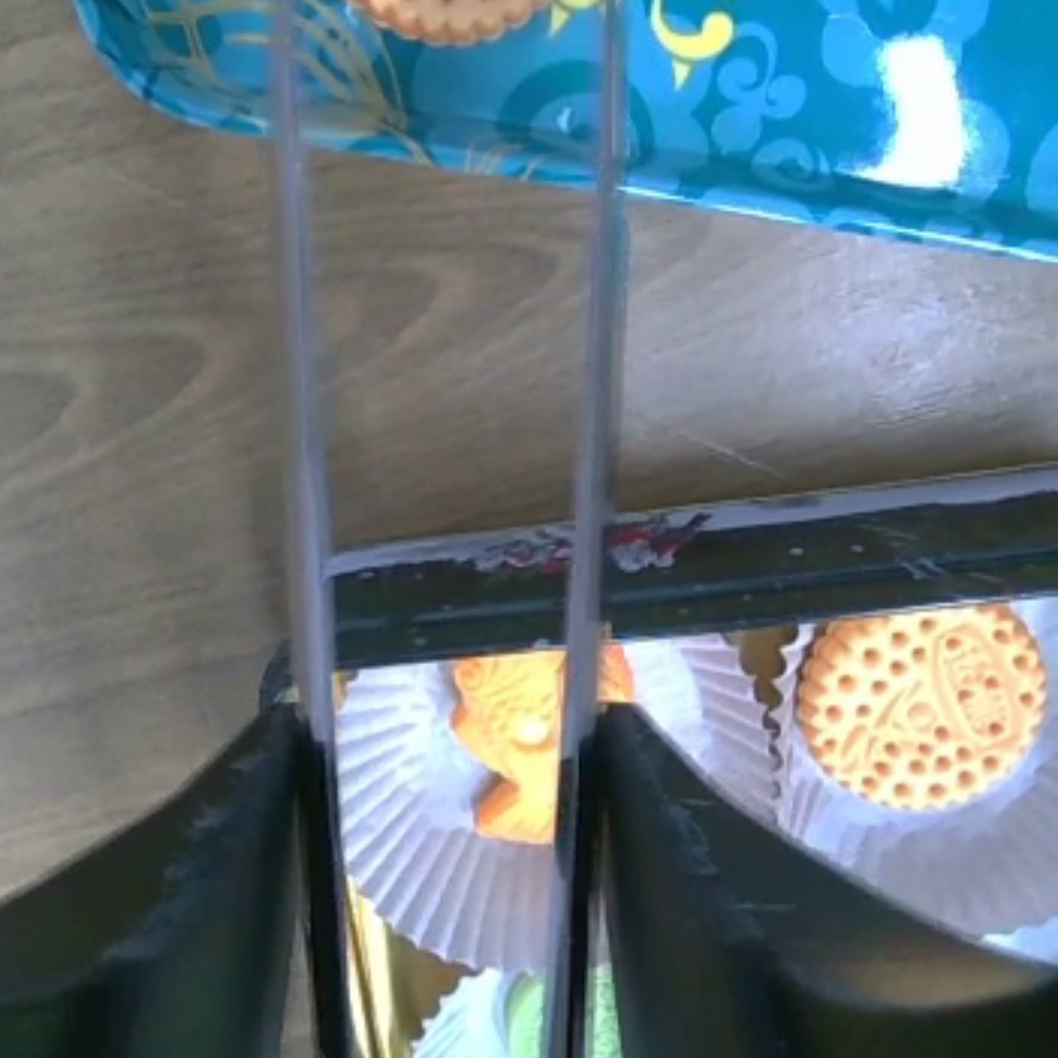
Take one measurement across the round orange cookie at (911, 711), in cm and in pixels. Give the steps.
True size ≈ 4.8 cm
Endpoints: (800, 724), (1043, 697)
Size in the image = √((1043 - 800)² + (724 - 697)²) = 244 px
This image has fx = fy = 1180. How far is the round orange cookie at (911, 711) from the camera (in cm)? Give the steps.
Distance = focal length · true size / size in the image = 1180 · 4.8 / 244 = 23.2 cm
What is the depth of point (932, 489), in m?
0.224
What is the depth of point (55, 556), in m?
0.233
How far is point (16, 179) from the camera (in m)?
0.207
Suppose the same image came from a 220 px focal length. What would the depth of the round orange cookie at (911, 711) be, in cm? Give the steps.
Distance = focal length · true size / size in the image = 220 · 4.8 / 244 = 4.3 cm
